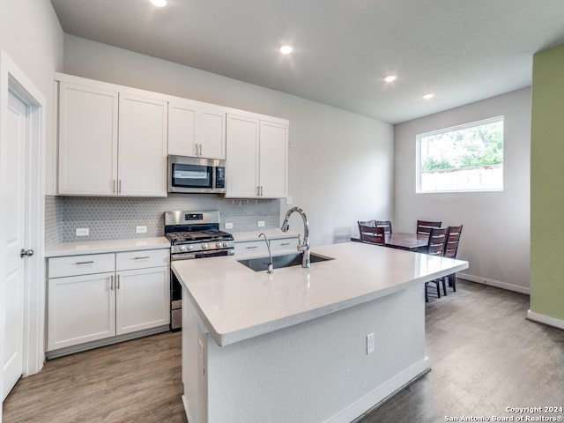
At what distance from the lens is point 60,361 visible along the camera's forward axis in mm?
2146

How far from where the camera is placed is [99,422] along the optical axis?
1.56 m

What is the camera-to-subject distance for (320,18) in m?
2.35

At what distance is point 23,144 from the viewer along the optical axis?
1.91 metres

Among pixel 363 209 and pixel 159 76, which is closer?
pixel 159 76

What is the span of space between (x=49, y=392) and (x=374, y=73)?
14.5 ft

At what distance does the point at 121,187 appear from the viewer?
2.57m

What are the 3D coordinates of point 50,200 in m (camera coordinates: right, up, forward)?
(-2.03, 0.10, 2.28)

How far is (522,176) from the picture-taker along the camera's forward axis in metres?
3.79

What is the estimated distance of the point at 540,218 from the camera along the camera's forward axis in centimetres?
285

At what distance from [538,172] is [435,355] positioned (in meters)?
2.32

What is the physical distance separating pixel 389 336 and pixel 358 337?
327mm

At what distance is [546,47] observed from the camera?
277cm

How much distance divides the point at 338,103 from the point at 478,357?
3.85 metres

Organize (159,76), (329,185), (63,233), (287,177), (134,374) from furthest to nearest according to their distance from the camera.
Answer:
(329,185)
(287,177)
(159,76)
(63,233)
(134,374)

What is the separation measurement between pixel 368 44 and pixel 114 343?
3883 millimetres

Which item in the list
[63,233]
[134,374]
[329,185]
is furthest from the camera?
[329,185]

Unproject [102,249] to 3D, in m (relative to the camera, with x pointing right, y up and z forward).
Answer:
(-1.57, -0.33, 2.28)

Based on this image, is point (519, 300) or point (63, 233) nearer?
point (63, 233)

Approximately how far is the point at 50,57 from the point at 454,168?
5615mm

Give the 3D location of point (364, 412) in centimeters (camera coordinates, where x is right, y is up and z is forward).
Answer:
(51, -124, 161)

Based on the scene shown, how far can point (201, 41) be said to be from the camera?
8.86ft
